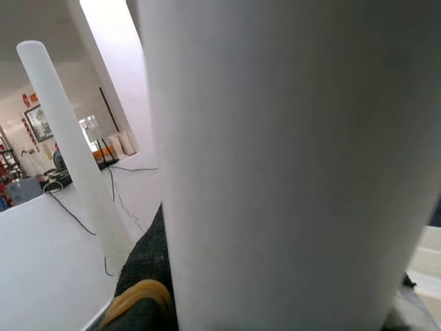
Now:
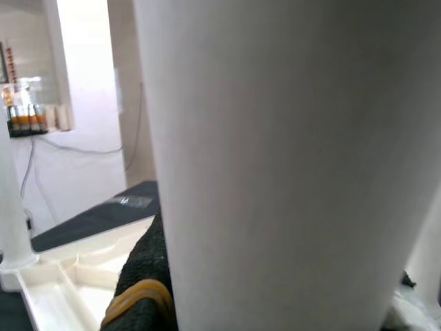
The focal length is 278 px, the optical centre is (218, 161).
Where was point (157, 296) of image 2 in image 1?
on the gripper
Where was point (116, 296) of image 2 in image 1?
on the gripper
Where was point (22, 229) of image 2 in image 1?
hidden
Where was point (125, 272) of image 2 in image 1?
on the gripper
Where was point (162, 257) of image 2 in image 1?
on the gripper
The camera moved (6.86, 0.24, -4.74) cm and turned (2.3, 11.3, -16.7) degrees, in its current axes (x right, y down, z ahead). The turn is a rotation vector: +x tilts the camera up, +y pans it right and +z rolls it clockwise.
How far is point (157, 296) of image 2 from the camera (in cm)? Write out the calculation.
Match in image 1: it moves with the camera, so can't triangulate
Depth: about 6.3 cm
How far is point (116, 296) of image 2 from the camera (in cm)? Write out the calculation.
Match in image 1: it moves with the camera, so can't triangulate
Depth: about 6.4 cm
